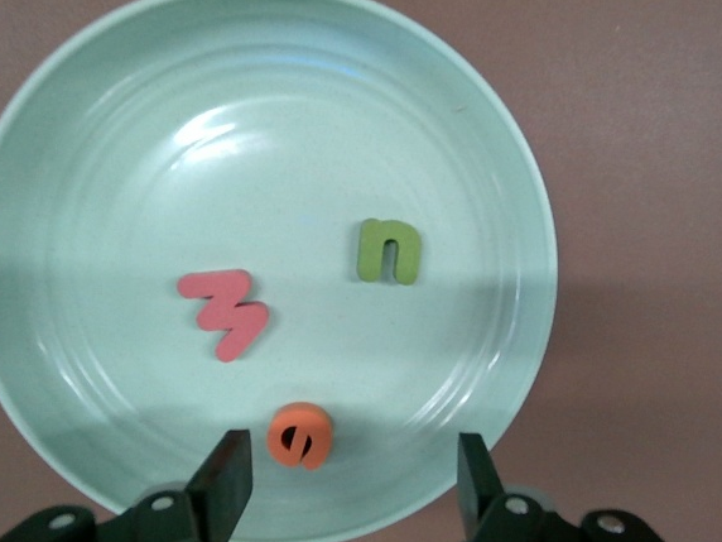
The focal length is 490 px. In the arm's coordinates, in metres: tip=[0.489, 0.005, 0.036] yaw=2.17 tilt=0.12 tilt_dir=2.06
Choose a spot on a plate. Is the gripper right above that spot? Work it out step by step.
Plate: pixel (225, 126)
Spot straight below the gripper: (351, 413)
Error right in the picture ≈ -0.042 m
Error up in the picture ≈ 0.112 m
Picture right, in the arm's axes = (cos(yaw), sin(yaw)) = (cos(2.17), sin(2.17)) = (-0.564, 0.826)
Picture up, in the arm's axes = (-sin(yaw), cos(yaw)) = (-0.826, -0.564)
Move = error right × picture right + error up × picture up = -0.042 × (-0.564, 0.826) + 0.112 × (-0.826, -0.564) = (-0.069, -0.098) m
Target = tip + move = (0.489, 0.005) + (-0.069, -0.098) = (0.420, -0.093) m
Length of the move = √((-0.069)² + (-0.098)²) = 0.120 m
Lined up (within 0.02 m)? 0.120 ≥ 0.02, so no
